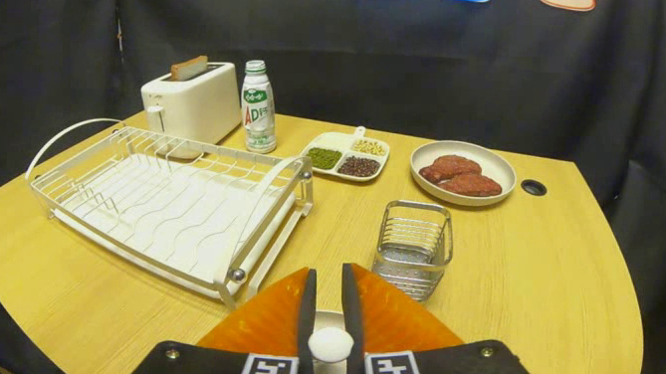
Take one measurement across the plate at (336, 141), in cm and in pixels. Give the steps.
True size: about 15.2 cm
Edges: (309, 143), (386, 160)
Size in the image = sqrt((386 - 309)^2 + (160 - 143)^2) = 79 px
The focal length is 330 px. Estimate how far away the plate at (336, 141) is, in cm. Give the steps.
Distance = focal length * true size / size in the image = 330 * 15.2 / 79 = 63.5 cm
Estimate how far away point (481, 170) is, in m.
0.539
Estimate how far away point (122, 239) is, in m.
0.348
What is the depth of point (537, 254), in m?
0.356
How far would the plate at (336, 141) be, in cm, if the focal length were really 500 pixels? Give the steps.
Distance = focal length * true size / size in the image = 500 * 15.2 / 79 = 96.2 cm
